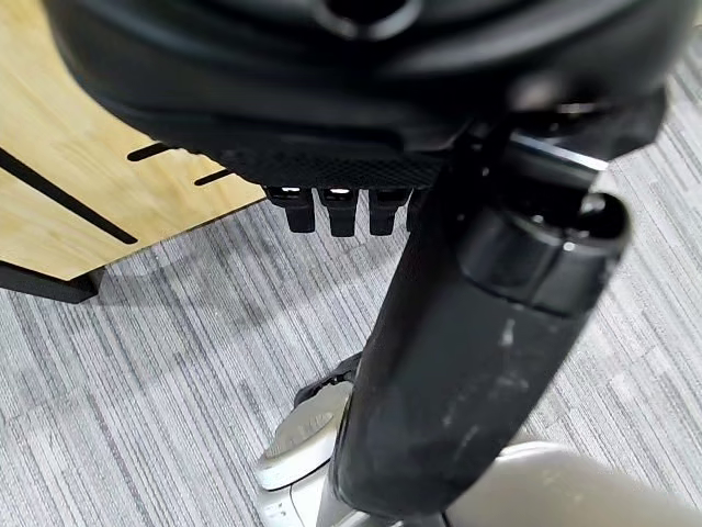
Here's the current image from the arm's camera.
Operator: Tell me if the spot at pixel [627, 320] is nearer to the camera than 50 inches.
Robot: yes
Operator: Is the spot at pixel [190, 231] less than 50 inches away from where the picture was taken?
Robot: yes
Operator: Compute the depth of the spot at pixel [364, 473] in camera coordinates. Report lengths in inches.
Robot: 3.4 inches
Operator: the depth at the spot at pixel [678, 508]? Report lengths in inches.
Robot: 3.4 inches
Operator: Say which is nearer to the lens: the spot at pixel [238, 60] or the spot at pixel [110, 271].
Robot: the spot at pixel [238, 60]
Operator: How far from the camera would you say the spot at pixel [522, 299] is? Report lengths in inches.
Robot: 2.1 inches
